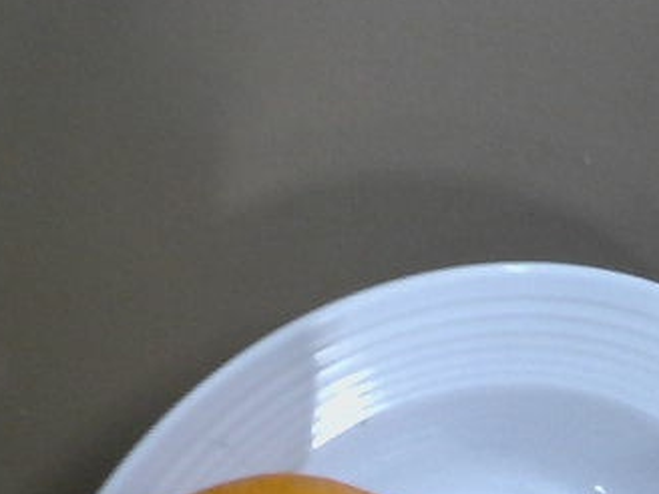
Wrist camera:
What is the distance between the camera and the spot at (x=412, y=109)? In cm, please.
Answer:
23.8 cm
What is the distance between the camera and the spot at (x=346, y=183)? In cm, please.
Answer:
23.5 cm
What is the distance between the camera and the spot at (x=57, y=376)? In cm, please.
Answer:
22.0 cm
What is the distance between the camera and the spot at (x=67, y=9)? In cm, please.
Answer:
21.2 cm
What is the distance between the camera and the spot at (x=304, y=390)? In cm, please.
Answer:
20.2 cm
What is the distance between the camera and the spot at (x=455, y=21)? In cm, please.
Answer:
23.8 cm
